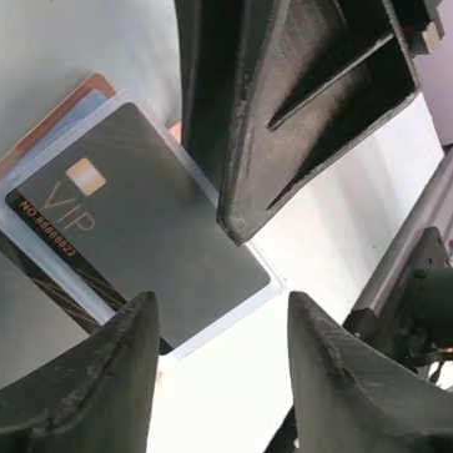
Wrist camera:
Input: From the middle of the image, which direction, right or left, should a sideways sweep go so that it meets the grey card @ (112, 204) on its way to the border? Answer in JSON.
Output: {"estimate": "left"}
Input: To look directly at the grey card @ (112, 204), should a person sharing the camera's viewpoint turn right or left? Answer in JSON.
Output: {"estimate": "left"}
